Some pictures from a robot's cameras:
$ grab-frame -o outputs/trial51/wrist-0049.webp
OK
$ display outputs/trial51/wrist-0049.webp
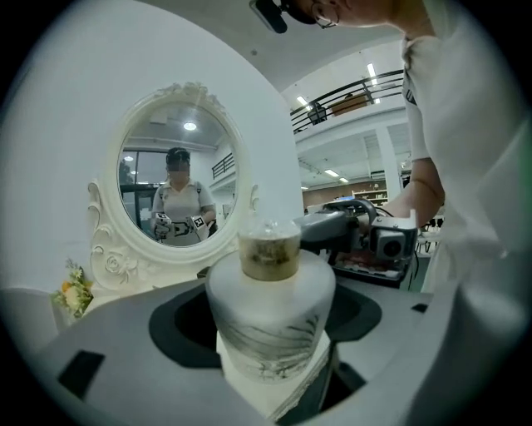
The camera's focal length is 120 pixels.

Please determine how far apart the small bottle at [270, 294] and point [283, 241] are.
3.1 centimetres
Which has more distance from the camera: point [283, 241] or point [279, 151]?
Point [279, 151]
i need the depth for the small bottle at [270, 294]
6.4 centimetres
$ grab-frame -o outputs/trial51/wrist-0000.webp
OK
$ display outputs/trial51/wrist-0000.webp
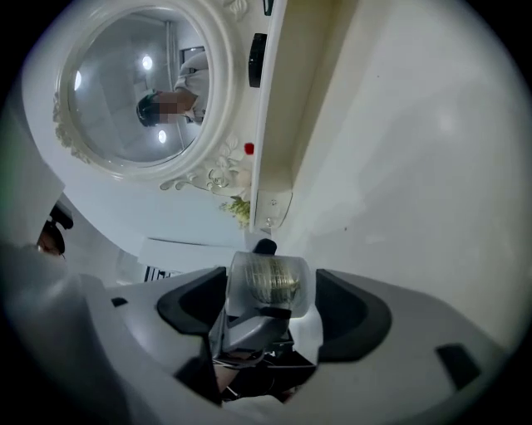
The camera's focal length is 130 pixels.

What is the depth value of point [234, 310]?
8.5 centimetres
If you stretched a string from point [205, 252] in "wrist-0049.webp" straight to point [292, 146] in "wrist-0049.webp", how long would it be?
92.8 centimetres
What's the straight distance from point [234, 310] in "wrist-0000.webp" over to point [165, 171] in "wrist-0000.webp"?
42.7 centimetres
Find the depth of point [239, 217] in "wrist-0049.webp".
48.8 centimetres
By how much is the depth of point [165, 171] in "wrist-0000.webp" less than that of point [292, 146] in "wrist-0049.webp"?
58.6 centimetres
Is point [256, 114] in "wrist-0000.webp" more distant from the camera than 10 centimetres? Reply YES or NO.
YES
